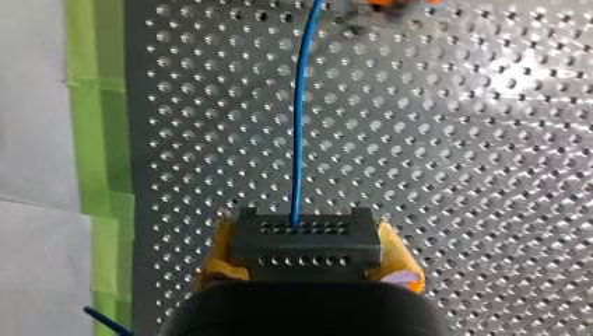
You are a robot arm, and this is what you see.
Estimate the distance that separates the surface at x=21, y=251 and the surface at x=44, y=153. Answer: I'd say 0.112m.
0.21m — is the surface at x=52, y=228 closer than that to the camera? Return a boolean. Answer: false
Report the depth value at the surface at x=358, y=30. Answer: That's 0.331m.
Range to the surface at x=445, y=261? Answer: Depth: 0.381m.
